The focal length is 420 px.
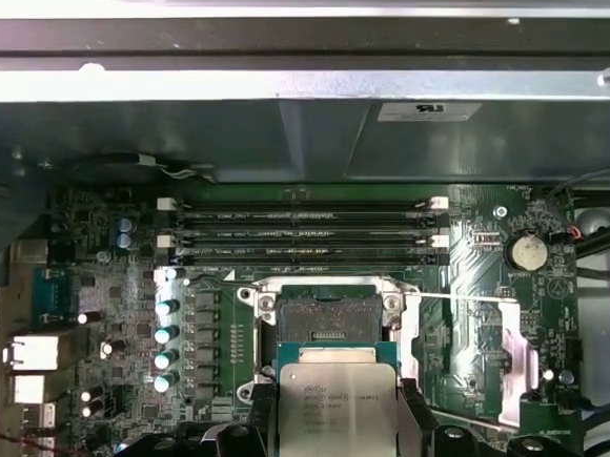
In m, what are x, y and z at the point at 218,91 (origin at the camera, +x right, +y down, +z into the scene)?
(-0.019, -0.030, 0.093)

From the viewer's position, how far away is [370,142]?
0.547ft

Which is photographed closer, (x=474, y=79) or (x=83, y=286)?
(x=474, y=79)

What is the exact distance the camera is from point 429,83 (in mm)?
92

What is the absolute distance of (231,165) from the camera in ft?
0.674

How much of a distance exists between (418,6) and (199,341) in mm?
195

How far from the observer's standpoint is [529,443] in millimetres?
103

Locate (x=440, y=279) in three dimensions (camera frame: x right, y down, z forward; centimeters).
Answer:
(7.7, 2.9, 23.6)

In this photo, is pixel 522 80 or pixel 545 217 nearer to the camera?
pixel 522 80

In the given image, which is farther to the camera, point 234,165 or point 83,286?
point 83,286

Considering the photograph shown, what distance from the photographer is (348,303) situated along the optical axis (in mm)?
232

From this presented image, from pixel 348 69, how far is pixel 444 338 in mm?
185

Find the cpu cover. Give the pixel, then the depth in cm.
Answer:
(509,328), 18.9 cm

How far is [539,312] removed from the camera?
23.4 cm

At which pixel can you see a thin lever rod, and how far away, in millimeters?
(450,295), 235 millimeters

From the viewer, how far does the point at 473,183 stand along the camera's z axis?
24.2cm

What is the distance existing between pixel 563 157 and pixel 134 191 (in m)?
0.223

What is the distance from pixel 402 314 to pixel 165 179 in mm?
151

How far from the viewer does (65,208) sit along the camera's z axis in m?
0.242
